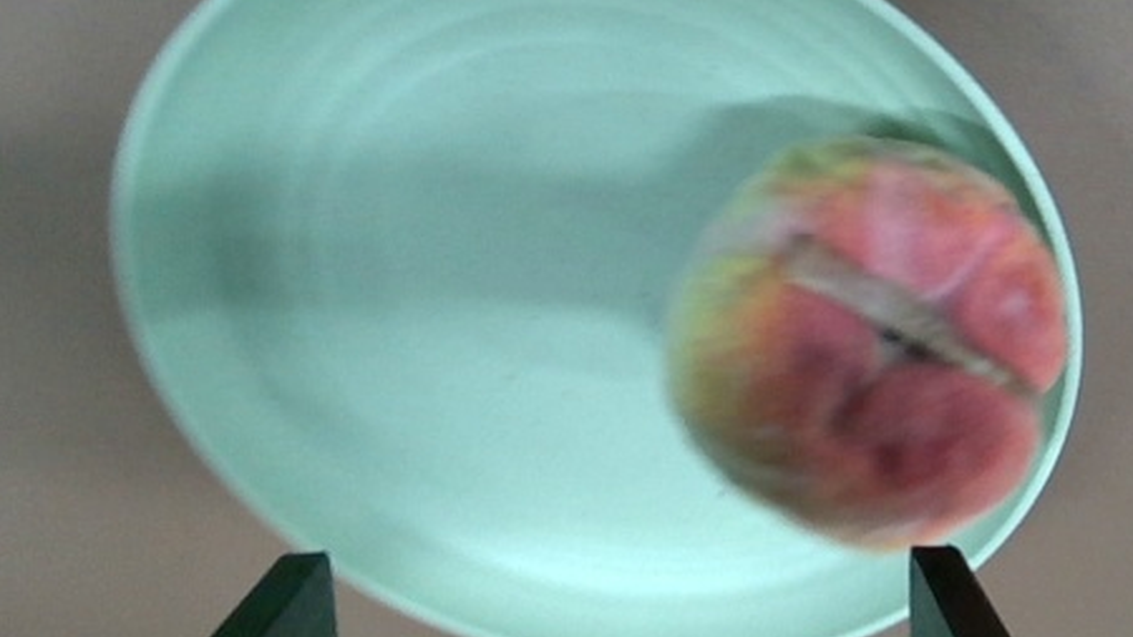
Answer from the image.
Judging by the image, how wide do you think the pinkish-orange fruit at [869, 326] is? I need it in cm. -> The pinkish-orange fruit at [869, 326] is approximately 8.0 cm in width.
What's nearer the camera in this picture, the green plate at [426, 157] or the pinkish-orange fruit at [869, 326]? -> Between the pinkish-orange fruit at [869, 326] and the green plate at [426, 157], the nearer to the camera turns out to be the pinkish-orange fruit.
